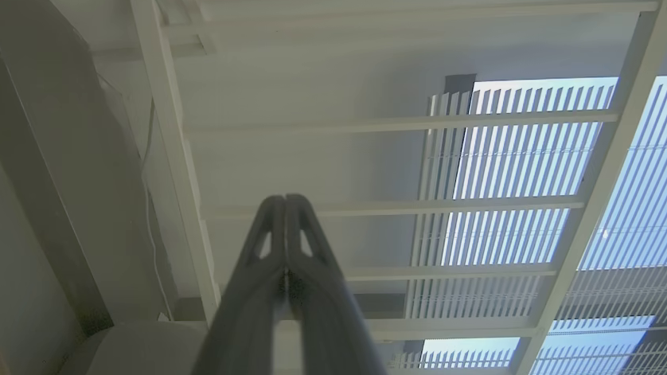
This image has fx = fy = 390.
Depth estimate for the point at 154,44, please. 66.6 cm
Depth estimate for the point at 520,265, please. 107.8 cm
Depth estimate for the point at 549,118, please. 81.8 cm
Depth estimate for the point at 128,245, please. 93.3 cm
Depth estimate for the point at 608,365, please. 150.4 cm
Depth estimate for the point at 626,39, please. 95.1 cm
For this image, determine the depth of the point at 450,323. 115.4 cm
